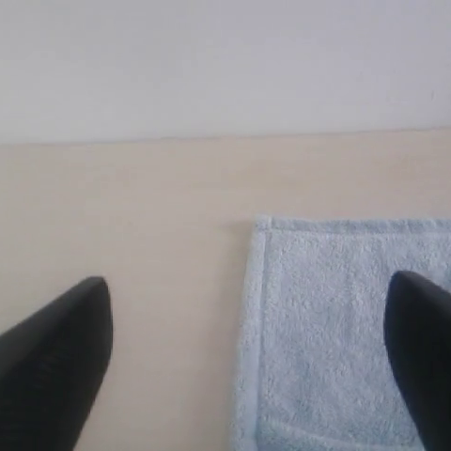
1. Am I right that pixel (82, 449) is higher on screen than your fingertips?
No.
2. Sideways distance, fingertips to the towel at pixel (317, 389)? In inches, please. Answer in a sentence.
The sideways correction needed to align the end effector with the towel at pixel (317, 389) is 2.0 in to the right.
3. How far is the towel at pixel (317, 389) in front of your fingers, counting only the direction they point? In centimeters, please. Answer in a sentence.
Looking down the gripper's axis, the fingertips are behind the towel at pixel (317, 389) by 17.9 cm.
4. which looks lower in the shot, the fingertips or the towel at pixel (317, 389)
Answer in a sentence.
The towel at pixel (317, 389) is lower in the shot.
